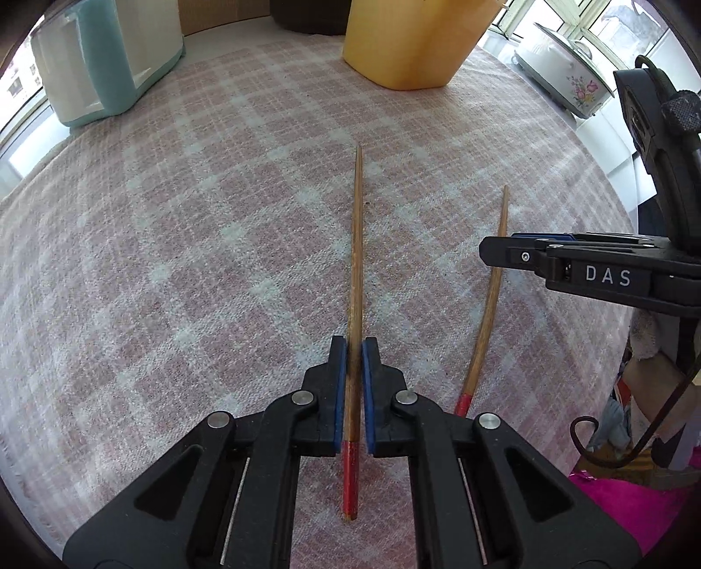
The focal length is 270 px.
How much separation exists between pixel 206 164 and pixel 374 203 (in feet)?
0.374

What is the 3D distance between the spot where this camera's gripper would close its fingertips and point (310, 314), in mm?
26

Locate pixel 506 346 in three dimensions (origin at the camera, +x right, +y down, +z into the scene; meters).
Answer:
(0.102, 0.046, 0.153)

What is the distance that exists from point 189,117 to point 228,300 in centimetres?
15.6

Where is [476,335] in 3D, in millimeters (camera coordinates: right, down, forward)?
(77, 36, 151)

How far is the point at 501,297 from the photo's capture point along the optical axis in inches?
6.47

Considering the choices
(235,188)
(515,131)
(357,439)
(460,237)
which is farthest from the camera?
(515,131)

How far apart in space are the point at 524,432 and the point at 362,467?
117 millimetres

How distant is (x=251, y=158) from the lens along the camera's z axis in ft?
0.512

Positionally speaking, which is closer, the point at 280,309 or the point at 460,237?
the point at 280,309

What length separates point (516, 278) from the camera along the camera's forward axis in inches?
6.81

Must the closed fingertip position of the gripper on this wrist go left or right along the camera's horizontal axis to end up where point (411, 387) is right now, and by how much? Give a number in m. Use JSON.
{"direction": "right", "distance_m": 0.032}

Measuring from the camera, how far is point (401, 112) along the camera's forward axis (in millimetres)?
204

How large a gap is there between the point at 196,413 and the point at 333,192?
0.147 metres

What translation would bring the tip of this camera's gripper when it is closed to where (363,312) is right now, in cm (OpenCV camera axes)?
(0.6, -1.6, 1.0)

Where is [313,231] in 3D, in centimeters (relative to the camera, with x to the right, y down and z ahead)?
(-2.1, -2.6, 14.9)

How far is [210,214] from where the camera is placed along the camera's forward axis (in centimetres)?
13.9

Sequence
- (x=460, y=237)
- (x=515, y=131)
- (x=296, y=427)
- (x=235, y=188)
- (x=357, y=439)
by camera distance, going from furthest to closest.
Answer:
(x=515, y=131), (x=460, y=237), (x=235, y=188), (x=357, y=439), (x=296, y=427)

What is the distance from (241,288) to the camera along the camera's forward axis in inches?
5.14

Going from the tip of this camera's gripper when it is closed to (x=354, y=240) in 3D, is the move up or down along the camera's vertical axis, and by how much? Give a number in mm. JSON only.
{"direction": "up", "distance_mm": 55}

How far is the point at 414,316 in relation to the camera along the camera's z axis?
146 millimetres

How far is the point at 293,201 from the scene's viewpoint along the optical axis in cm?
15.3

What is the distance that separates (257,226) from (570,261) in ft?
0.518

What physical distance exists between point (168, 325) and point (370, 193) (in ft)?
0.465

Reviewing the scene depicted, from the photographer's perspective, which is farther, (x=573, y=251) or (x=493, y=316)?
(x=493, y=316)

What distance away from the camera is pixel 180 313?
11.9cm

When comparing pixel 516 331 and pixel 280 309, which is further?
pixel 516 331
